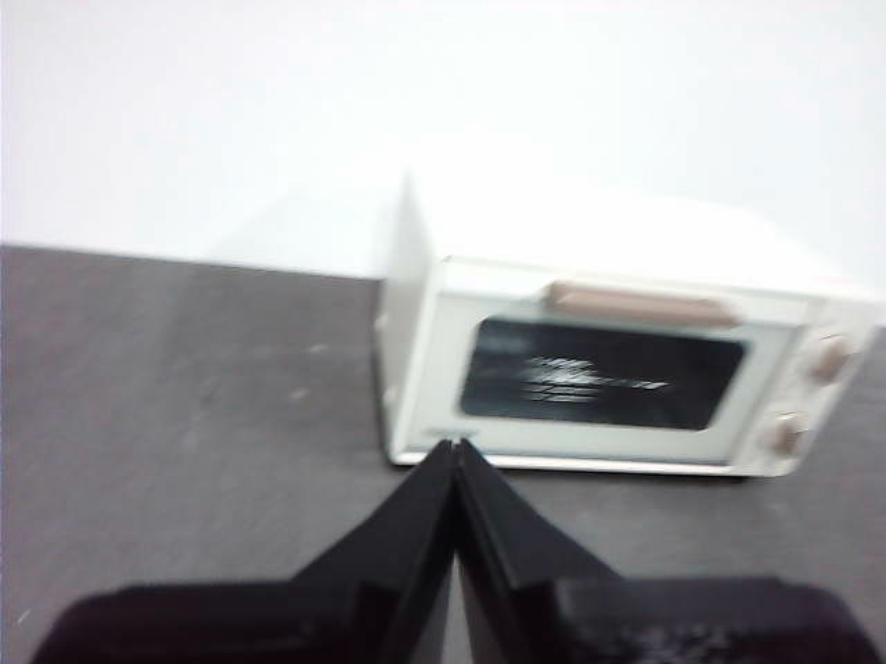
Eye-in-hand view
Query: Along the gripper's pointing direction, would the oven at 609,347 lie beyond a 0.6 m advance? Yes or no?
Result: No
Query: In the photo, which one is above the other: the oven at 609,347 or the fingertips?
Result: The oven at 609,347
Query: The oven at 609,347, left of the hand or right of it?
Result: Right
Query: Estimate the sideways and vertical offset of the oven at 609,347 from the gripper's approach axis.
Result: 0.115 m right, 0.103 m down
